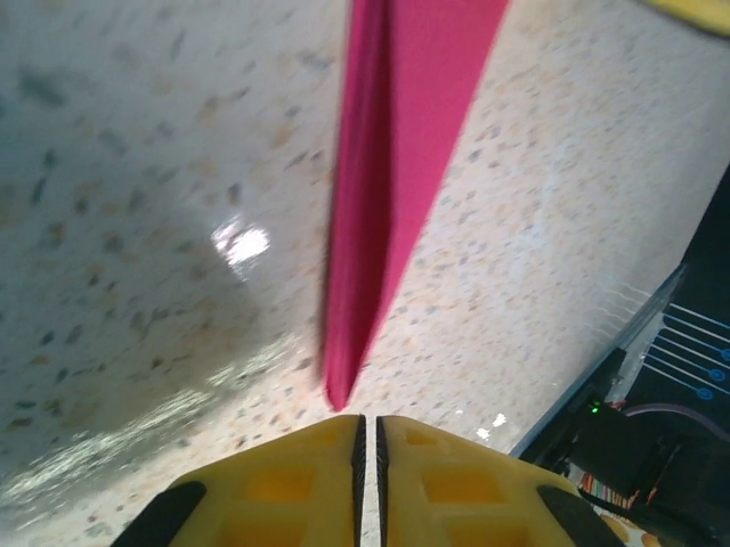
Input: How much is the distance from the point at [272, 65] to the point at [556, 359], in cm? Roughly is fine. Reply in plain English.
Output: Straight line: 27 cm.
Input: Compute the depth of the point at [525, 264] in camera coordinates. In cm, please. Roughly is fine. Reply in plain English.
Output: It's about 18 cm away.
Input: Give an estimate of the distance between the point at [484, 435] and the point at [562, 311]. In cm, please. Roughly is fine. Reply in plain English.
Output: Straight line: 8 cm.
Input: closer to camera: the point at [556, 359] or the point at [484, 435]? Reply in plain English.
Output: The point at [484, 435], by the look of it.
